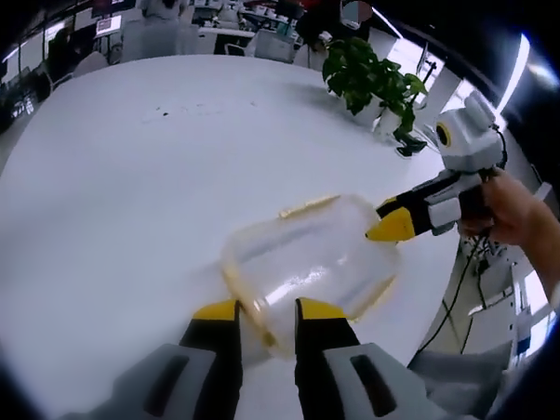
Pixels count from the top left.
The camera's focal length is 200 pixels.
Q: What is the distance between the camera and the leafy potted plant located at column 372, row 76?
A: 43.4 cm
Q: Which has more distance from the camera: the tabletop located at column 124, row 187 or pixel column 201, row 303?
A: the tabletop located at column 124, row 187
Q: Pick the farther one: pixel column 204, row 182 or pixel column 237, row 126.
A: pixel column 237, row 126
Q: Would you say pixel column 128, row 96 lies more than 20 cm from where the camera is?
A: yes
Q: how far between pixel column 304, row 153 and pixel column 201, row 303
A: 31.4 cm
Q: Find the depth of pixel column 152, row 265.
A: 16.7 cm
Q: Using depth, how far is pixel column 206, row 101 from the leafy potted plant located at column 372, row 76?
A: 46.6 cm
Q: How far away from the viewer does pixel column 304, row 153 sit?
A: 37.2 cm
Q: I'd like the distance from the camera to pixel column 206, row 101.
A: 38.9 cm
